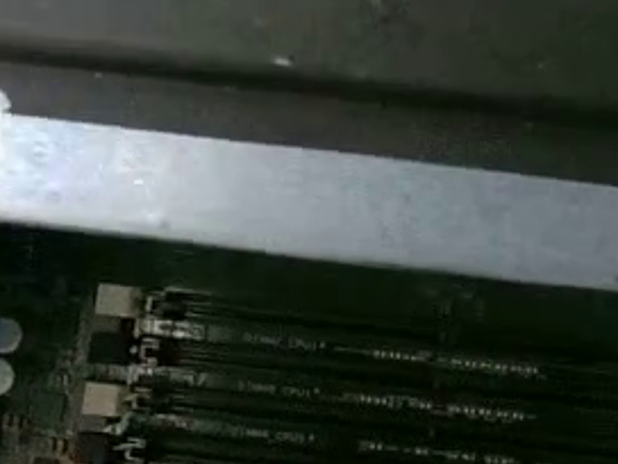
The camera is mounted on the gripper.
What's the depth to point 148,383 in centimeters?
20.0 centimeters
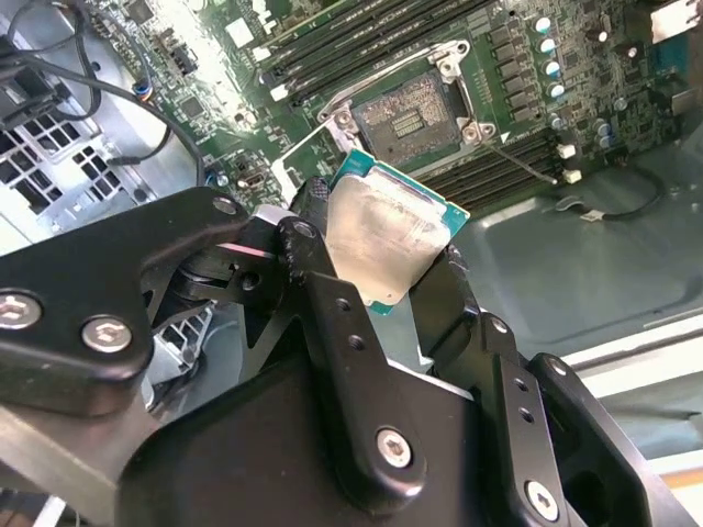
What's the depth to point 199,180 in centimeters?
28.6 centimeters
